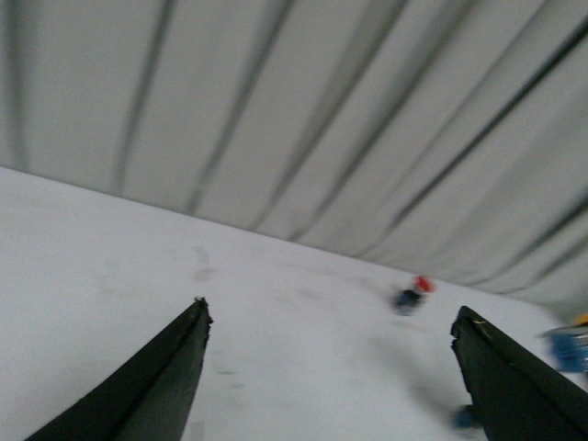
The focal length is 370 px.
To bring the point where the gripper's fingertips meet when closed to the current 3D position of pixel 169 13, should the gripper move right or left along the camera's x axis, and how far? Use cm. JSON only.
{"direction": "left", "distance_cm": 13.7}

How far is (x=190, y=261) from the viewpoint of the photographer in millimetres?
548

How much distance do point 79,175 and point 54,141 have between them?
0.06 meters

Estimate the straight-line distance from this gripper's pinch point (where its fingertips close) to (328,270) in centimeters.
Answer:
62.3

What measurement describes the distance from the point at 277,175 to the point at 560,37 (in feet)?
1.31

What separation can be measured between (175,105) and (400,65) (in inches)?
11.08

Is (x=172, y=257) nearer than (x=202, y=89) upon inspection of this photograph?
No

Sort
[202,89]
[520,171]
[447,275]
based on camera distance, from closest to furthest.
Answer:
1. [202,89]
2. [520,171]
3. [447,275]

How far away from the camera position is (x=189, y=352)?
8.5 cm

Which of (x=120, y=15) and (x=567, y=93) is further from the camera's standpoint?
(x=567, y=93)

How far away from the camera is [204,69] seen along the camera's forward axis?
1.377ft

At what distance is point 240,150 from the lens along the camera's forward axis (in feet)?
1.66

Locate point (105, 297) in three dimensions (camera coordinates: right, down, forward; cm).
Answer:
(-22.4, 8.5, 43.2)

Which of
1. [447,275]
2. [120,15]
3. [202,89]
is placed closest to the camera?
[120,15]

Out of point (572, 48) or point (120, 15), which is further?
point (572, 48)

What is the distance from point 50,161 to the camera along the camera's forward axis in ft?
1.60

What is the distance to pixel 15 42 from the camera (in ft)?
1.26

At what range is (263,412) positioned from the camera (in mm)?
427

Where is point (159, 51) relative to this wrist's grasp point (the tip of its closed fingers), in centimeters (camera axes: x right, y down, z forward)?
(-15.7, -21.3, 29.8)

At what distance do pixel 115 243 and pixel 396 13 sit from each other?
45.6 cm

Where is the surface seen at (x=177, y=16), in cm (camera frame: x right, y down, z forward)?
(-12.1, -21.8, 37.7)

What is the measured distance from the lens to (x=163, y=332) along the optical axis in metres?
0.08

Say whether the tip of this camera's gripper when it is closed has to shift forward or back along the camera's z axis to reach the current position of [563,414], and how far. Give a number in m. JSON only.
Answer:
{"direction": "back", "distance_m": 0.038}

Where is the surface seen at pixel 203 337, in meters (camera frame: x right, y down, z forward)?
(-0.024, 0.029, 0.096)

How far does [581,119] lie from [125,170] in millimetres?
677

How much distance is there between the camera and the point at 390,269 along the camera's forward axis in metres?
0.78

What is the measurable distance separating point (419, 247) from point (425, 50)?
384 millimetres
